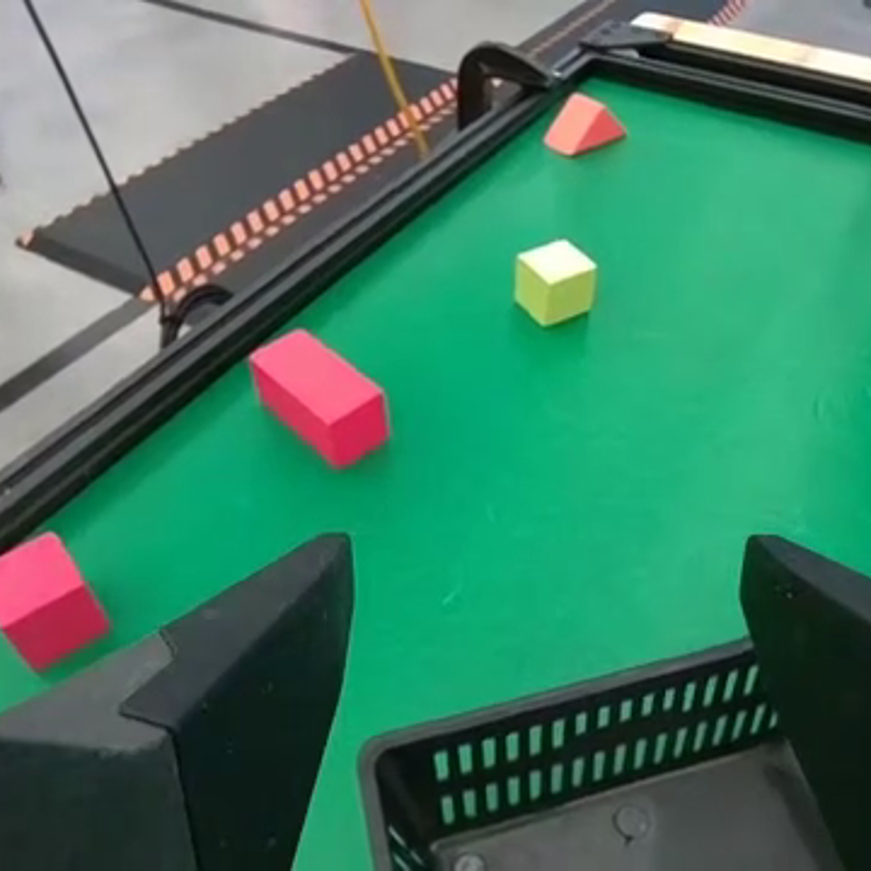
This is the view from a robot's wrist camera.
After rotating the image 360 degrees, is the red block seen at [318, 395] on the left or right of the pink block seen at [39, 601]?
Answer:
right
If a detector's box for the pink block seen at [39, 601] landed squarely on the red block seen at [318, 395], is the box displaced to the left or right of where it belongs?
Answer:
right
